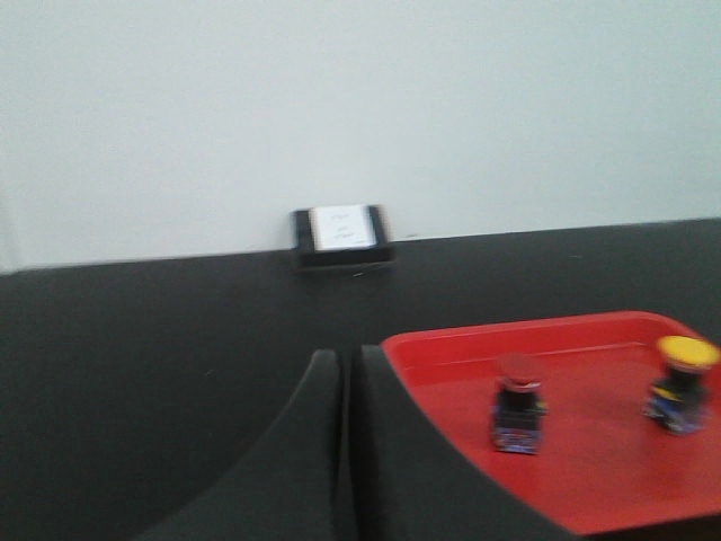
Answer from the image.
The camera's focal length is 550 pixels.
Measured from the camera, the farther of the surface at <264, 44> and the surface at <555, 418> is the surface at <264, 44>.
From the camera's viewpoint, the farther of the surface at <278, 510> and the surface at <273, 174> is the surface at <273, 174>.
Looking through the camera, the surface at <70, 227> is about 861 millimeters away.
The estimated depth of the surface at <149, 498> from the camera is 432 millimeters.
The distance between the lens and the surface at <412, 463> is 75 millimeters.
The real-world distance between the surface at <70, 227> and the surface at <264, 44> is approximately 406 millimeters.
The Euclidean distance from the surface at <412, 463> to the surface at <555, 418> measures 487 millimeters.
